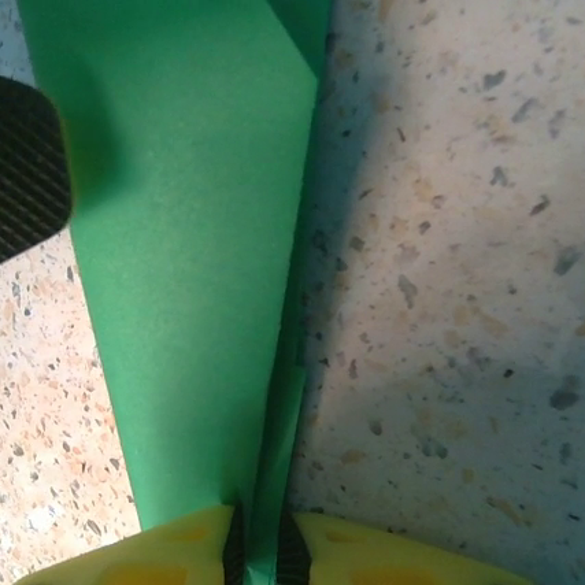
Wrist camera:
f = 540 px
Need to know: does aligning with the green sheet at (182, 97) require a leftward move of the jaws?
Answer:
yep
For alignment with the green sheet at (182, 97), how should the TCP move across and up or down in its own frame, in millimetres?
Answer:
12 millimetres to the left; 69 millimetres up
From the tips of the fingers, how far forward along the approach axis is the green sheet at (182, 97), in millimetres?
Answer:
15 millimetres
